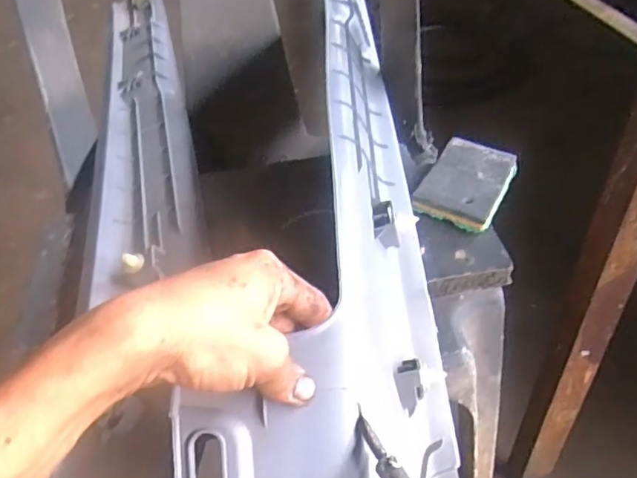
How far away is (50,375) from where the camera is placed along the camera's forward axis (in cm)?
22.6

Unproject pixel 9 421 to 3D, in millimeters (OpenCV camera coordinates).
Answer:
(-116, 69, 219)

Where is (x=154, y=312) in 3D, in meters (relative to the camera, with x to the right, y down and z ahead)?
(-0.071, 0.032, 0.250)

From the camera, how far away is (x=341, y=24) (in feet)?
2.00

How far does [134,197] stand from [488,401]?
38.6cm

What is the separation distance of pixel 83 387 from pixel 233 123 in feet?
1.47

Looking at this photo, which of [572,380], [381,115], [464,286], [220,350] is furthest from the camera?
[572,380]

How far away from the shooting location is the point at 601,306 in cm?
55.9

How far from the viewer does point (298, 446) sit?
318mm

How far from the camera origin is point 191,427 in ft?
1.03

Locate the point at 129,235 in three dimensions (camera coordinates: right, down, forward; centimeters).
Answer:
(-16.3, -0.3, 50.2)

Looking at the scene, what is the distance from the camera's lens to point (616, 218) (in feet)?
1.65

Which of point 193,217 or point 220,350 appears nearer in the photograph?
point 220,350

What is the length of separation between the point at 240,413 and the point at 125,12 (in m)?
0.74

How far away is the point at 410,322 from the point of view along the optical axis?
16.30 inches

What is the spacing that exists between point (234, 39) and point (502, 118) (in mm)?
1122

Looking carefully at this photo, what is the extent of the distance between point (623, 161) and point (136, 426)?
1.430 ft

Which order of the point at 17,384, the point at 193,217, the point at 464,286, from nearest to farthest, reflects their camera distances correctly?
the point at 17,384 → the point at 464,286 → the point at 193,217

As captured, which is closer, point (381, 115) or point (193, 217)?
point (193, 217)

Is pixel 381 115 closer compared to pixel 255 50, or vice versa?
pixel 381 115

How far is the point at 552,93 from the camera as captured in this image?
145.6cm

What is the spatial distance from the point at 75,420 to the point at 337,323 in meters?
0.15

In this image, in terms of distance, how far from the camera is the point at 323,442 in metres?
0.32
